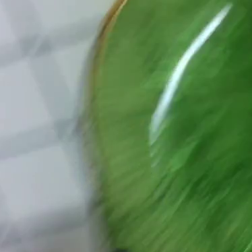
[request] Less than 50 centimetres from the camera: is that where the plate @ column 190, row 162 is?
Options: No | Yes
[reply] Yes
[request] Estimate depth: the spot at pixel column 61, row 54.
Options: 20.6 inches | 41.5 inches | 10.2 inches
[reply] 10.2 inches
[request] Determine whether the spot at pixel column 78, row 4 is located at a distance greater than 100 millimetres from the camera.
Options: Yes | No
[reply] Yes
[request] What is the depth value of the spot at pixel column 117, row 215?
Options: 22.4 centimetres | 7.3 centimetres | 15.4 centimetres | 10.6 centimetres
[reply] 22.4 centimetres
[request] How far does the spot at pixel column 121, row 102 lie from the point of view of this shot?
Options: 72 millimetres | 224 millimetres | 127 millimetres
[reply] 224 millimetres
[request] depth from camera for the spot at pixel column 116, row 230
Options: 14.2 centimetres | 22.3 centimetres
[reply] 22.3 centimetres
